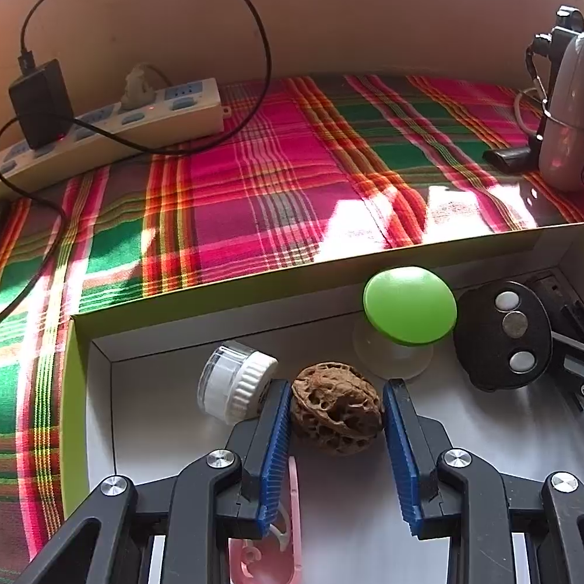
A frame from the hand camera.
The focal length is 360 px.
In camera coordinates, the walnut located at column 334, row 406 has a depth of 10.3 centimeters.
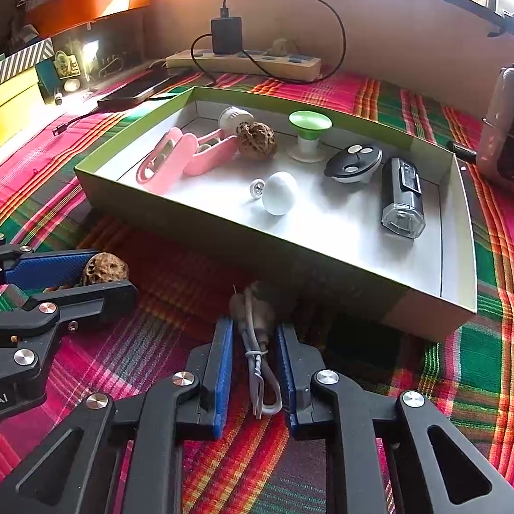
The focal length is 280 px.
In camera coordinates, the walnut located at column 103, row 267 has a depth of 12.2 centimeters.
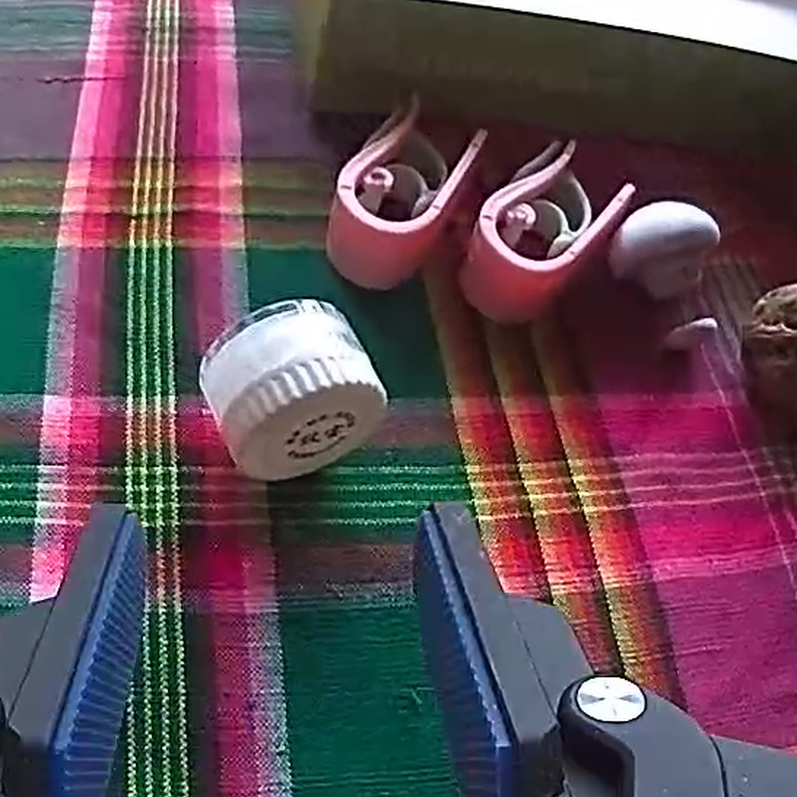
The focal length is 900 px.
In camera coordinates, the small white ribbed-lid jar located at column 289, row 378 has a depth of 13.5 centimeters.
